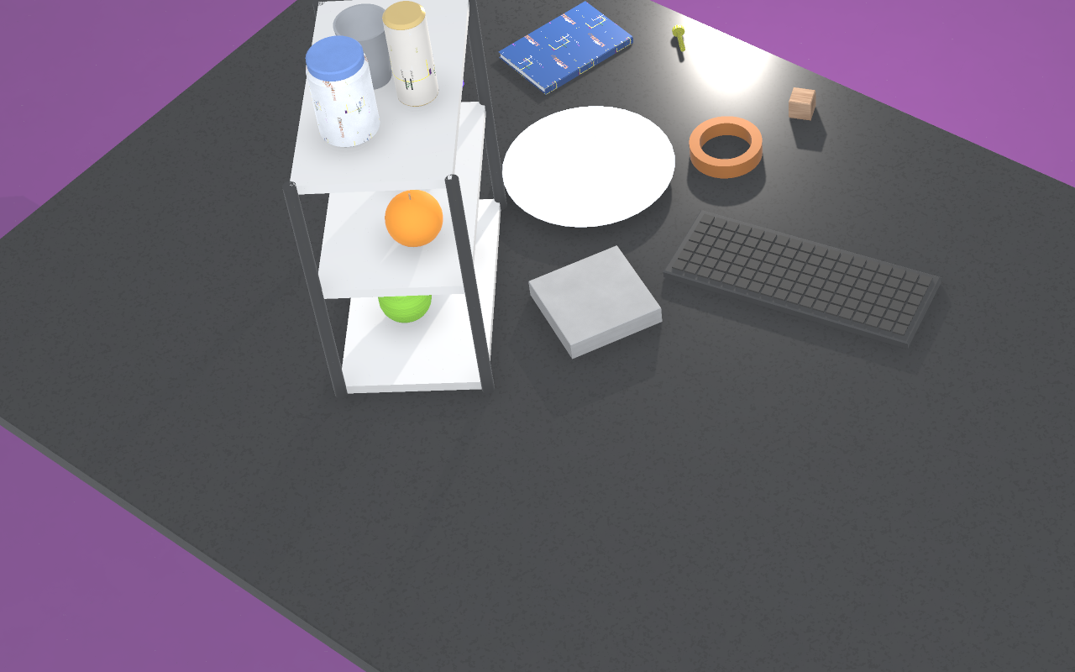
3D dist the point at (794, 319) to the jar located at (342, 91) - 0.7 m
camera-to-point at (794, 319) distance - 3.0 m
the can located at (411, 53) camera depth - 2.7 m
Euclidean distance the point at (1039, 74) to the can located at (411, 53) - 1.9 m
the point at (292, 191) camera distance - 2.7 m
measured depth of the point at (441, 345) - 3.0 m
depth to the cup located at (369, 37) - 2.8 m
